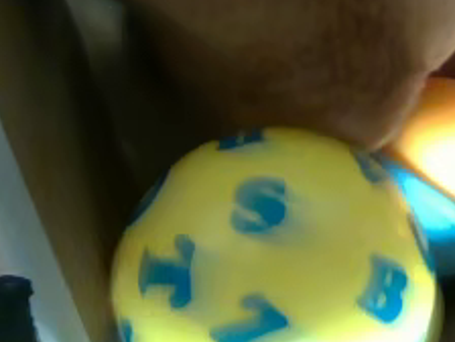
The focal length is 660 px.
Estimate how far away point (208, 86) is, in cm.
14.5
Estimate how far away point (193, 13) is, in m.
0.133
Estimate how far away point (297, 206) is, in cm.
12.3
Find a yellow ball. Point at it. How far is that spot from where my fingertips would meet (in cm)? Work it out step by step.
Where the fingertips would meet: pixel (315, 315), depth ≈ 9.5 cm
Yellow ball: pixel (279, 306), depth ≈ 11.6 cm
Ahead = object depth - fingertip depth = 11.6 - 9.5 = 2.1 cm
Right of the fingertips ≈ -0.7 cm
Down from the fingertips ≈ 0.6 cm
Distance = sqrt(ahead^2 + right^2 + down^2) = sqrt(2.1^2 + (-0.7)^2 + 0.6^2) = 2.3 cm
